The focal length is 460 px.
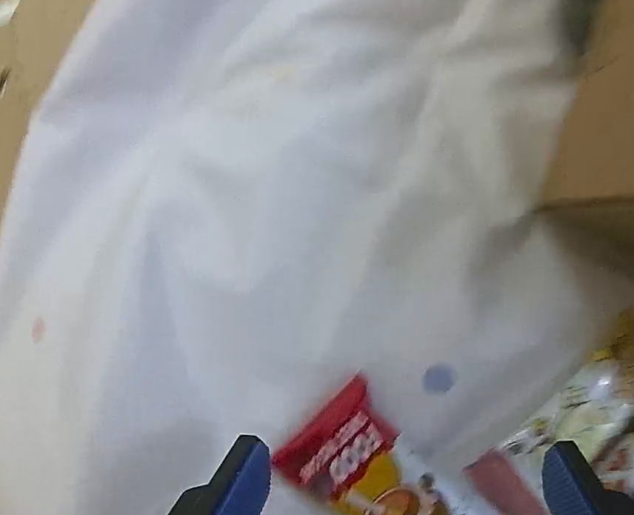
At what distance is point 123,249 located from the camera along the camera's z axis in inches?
6.45

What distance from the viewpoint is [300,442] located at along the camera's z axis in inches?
5.61

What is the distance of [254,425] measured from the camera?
14.8 centimetres

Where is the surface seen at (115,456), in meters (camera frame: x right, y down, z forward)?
(-0.078, 0.069, 0.145)

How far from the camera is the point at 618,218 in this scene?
0.115 meters

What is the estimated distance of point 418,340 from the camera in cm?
15.2

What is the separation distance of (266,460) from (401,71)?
15.6 centimetres

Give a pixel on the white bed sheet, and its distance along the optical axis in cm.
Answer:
(255, 164), 16.9 cm

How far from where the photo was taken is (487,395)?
0.146 metres

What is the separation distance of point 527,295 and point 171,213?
0.136 meters

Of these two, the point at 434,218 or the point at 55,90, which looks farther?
the point at 55,90

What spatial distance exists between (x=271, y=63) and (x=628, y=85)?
0.138m

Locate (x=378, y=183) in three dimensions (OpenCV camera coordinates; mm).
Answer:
(22, -27, 165)

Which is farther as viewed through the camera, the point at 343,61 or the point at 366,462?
the point at 343,61

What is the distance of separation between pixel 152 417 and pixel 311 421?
0.058 m

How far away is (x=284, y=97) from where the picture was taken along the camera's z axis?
0.582 ft

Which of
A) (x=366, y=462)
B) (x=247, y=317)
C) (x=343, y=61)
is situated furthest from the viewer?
(x=343, y=61)

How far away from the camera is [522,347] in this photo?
0.150 m
